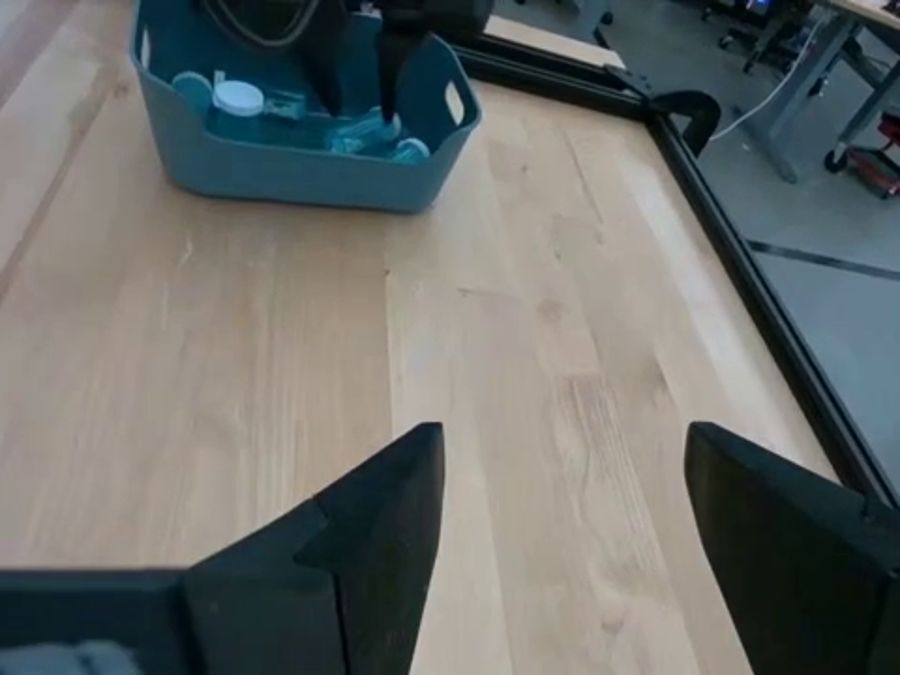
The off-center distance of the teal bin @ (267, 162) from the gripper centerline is 16 cm to the left.
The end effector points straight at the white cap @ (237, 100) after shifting 17 cm to the left and 6 cm up.
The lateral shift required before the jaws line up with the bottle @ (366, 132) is 11 cm to the left.
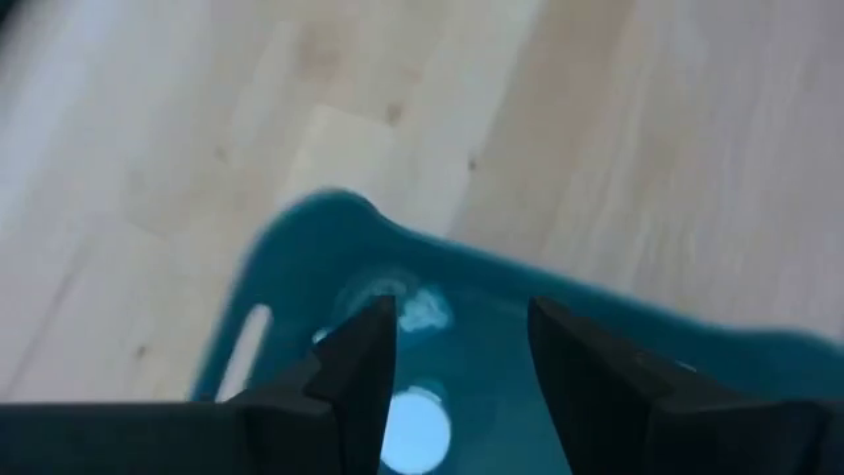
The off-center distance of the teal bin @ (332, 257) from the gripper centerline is 5 cm to the left.
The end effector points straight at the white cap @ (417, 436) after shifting 1 cm to the left and 5 cm down.
